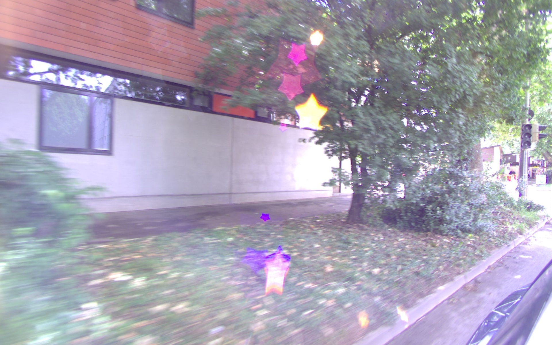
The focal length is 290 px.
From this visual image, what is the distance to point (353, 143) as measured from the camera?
4564 mm

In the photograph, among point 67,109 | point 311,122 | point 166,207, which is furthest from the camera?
point 166,207

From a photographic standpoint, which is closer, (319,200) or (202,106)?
(202,106)

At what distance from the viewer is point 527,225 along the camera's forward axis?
6764 mm

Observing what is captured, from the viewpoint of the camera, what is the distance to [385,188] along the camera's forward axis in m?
5.35

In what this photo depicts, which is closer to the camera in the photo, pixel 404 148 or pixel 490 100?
pixel 490 100

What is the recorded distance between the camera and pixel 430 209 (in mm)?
6774

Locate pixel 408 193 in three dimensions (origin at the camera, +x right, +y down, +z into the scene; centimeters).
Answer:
(295, 51, 619)

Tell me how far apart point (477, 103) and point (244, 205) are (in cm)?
712

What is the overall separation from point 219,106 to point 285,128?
642cm

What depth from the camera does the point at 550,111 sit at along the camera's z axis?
88.9 ft

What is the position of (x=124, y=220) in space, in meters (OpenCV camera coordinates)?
(-3.51, 1.19, 6.80)

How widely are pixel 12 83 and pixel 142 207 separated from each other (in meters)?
4.08

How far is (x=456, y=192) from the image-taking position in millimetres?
6260

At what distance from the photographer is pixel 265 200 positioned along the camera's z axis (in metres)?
11.2

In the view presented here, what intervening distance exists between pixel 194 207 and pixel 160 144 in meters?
2.13

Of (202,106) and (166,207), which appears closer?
(166,207)

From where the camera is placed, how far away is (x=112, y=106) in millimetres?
7701

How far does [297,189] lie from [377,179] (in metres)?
6.96

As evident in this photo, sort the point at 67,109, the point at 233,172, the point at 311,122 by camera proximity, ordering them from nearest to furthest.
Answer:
the point at 311,122 → the point at 67,109 → the point at 233,172

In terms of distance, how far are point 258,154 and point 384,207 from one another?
551 cm

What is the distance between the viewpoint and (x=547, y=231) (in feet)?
23.3

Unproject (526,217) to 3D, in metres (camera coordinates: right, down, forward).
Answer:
(6.61, 1.20, 7.43)
